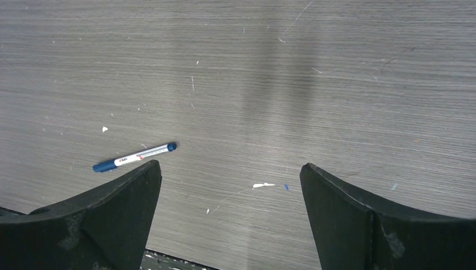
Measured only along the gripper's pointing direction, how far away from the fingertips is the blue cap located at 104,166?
About 111 millimeters, forward only.

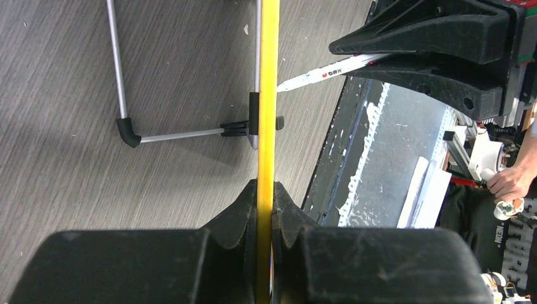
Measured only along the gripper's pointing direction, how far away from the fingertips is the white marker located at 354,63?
About 104 millimeters, forward only.

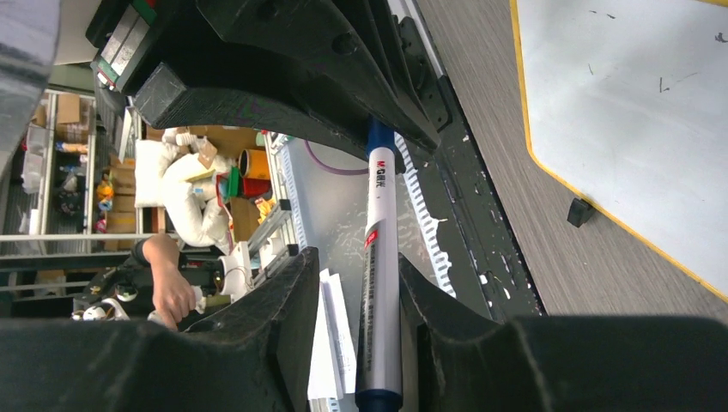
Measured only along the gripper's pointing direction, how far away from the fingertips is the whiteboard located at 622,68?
About 113 millimeters, forward only.

